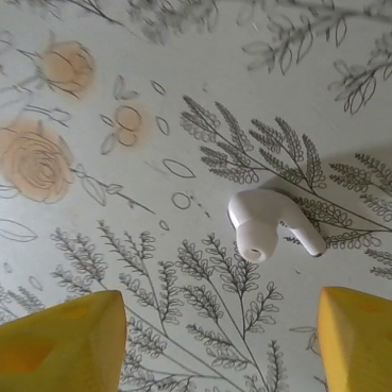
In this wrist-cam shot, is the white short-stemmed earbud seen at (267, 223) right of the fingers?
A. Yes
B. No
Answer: A.
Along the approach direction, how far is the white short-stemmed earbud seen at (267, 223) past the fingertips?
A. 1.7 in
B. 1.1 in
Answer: B.
